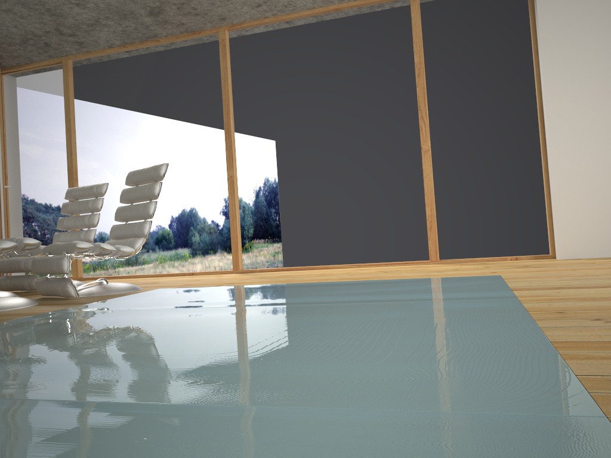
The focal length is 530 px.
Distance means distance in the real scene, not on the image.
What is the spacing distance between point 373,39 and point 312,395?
14.1 ft

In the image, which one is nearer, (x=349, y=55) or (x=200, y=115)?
(x=349, y=55)

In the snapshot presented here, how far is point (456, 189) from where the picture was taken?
461cm

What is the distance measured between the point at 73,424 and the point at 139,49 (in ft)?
17.0

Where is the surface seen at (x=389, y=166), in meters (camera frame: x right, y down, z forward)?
(0.76, -0.42, 4.77)

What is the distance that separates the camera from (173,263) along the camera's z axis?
5375 mm

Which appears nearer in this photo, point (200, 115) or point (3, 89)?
point (200, 115)

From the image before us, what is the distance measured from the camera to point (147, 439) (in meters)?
0.90

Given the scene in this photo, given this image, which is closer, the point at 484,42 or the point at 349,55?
the point at 484,42

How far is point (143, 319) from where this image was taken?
2.36 meters

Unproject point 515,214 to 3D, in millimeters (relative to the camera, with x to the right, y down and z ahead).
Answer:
(1774, 16, 4461)

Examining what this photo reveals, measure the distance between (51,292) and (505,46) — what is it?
408cm

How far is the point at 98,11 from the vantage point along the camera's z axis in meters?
4.74

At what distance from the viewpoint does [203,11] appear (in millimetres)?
4879

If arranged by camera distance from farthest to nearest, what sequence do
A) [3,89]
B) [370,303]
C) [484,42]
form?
[3,89], [484,42], [370,303]

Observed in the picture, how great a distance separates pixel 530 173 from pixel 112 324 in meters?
3.56

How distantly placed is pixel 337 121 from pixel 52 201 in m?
18.2

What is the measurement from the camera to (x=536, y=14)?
438cm

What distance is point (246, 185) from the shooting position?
5.17 m

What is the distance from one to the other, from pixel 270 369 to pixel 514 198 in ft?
12.1

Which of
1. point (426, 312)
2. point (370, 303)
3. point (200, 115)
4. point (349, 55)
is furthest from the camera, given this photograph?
point (200, 115)

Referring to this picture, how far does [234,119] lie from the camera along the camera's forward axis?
5.22 m

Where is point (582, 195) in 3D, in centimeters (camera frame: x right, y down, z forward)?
(219, -14, 419)
